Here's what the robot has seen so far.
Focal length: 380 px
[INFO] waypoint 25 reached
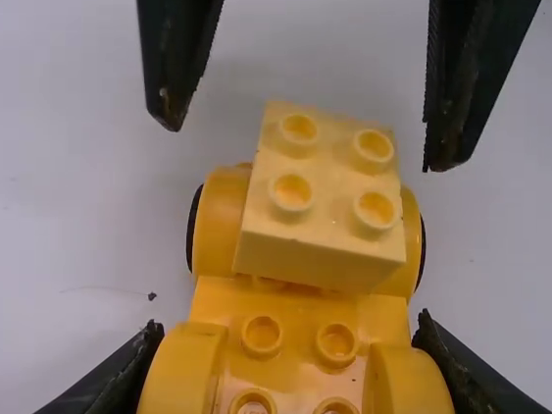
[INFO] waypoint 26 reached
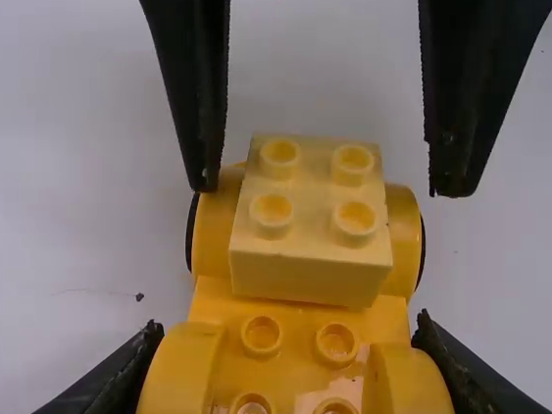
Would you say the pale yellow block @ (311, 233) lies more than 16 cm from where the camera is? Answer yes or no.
no
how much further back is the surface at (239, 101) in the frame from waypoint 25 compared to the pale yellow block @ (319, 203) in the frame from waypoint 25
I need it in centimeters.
9.3
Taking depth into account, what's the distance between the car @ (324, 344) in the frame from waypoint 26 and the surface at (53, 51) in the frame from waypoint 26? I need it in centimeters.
18.5
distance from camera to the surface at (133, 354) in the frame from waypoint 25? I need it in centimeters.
7.5
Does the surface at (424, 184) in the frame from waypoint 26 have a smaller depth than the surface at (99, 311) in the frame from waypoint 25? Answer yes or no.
no
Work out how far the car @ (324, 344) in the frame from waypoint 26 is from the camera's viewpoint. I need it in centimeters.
8.6
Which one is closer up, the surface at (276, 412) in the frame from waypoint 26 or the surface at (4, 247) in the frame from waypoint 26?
surface at (276, 412) in the frame from waypoint 26
